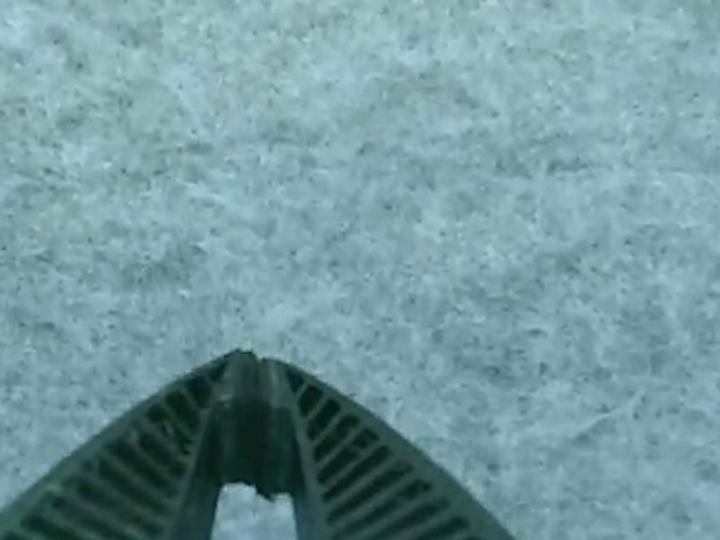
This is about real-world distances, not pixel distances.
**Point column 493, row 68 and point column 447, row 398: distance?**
Just about 7.0 cm.

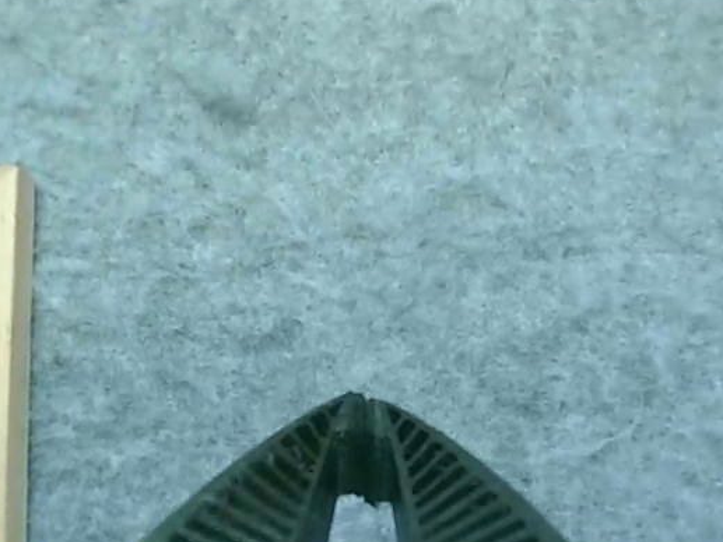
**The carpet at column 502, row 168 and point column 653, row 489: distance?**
Just about 9.3 cm.

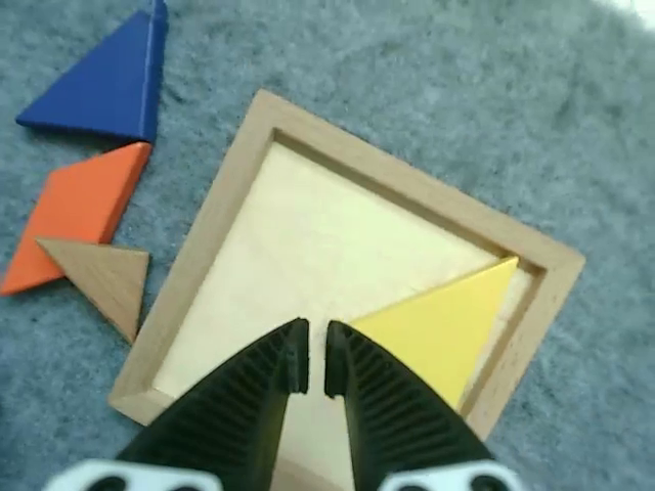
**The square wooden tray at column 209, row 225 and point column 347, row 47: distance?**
Just about 7.6 cm.

